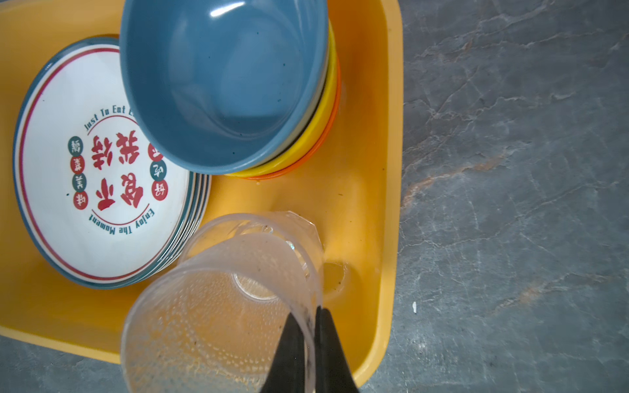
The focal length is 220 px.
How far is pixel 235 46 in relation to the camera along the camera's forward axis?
138 mm

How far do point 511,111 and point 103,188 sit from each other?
35.9 cm

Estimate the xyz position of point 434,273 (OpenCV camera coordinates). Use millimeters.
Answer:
(106, 61, 184)

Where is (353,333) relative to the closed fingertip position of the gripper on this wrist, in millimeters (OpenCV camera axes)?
(33, 38, 56)

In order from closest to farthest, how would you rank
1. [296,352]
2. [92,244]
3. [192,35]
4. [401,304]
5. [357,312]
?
[296,352], [192,35], [357,312], [401,304], [92,244]

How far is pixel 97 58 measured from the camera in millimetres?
191

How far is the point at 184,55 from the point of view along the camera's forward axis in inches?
5.37

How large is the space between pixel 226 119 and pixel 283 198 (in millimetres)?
81

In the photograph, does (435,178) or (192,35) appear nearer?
(192,35)

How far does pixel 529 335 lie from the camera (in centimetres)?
17.2

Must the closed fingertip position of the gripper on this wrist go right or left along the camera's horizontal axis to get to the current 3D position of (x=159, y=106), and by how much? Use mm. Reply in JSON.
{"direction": "left", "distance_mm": 86}

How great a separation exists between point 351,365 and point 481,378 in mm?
133

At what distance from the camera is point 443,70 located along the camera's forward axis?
17.8cm

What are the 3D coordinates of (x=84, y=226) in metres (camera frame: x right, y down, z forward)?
(-0.218, 0.029, 0.215)

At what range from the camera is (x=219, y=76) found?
14.3 cm

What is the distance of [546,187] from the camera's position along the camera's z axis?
6.56 inches

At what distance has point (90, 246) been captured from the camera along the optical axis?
0.688 ft

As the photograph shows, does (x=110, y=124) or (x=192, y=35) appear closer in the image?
(x=192, y=35)

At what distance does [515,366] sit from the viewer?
0.572ft

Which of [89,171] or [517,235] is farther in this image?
[89,171]

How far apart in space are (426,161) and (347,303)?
0.128 metres

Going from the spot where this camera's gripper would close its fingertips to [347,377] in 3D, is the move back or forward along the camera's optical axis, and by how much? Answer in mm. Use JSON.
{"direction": "back", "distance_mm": 34}

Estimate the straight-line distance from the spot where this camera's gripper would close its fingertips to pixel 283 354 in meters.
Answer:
0.027

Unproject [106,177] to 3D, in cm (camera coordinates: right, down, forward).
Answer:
(-19.1, -1.6, 20.9)

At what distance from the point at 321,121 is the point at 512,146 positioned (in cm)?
15.8

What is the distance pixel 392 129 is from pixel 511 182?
127 millimetres

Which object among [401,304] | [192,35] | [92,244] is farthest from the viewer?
[92,244]
